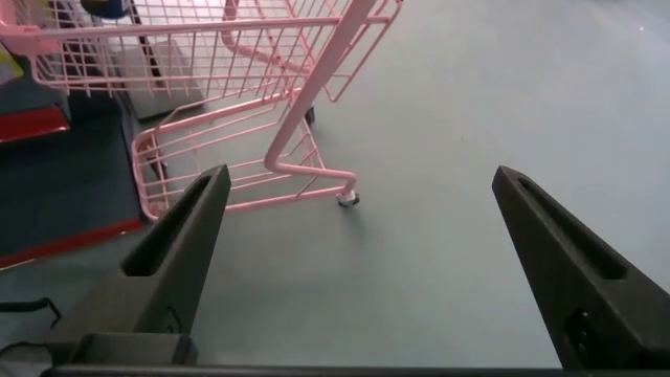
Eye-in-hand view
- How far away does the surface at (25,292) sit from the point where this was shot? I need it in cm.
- Around 86.9 centimetres
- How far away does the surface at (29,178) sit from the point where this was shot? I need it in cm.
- Around 87.4 centimetres
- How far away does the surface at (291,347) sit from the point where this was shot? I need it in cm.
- Around 99.0 centimetres
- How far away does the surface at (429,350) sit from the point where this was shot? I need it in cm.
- Around 106.6 centimetres
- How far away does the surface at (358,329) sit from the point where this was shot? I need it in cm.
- Around 104.8 centimetres
